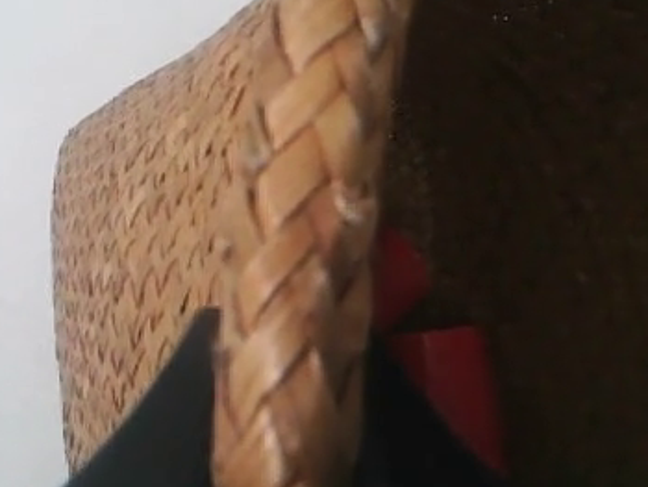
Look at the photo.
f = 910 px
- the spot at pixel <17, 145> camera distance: 0.434 m
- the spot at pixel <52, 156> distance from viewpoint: 0.437 m
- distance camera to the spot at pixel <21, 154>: 0.433 m
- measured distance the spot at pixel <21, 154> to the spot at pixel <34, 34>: 0.078 m
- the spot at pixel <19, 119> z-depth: 0.441 m
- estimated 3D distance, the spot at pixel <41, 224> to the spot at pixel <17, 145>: 0.046 m
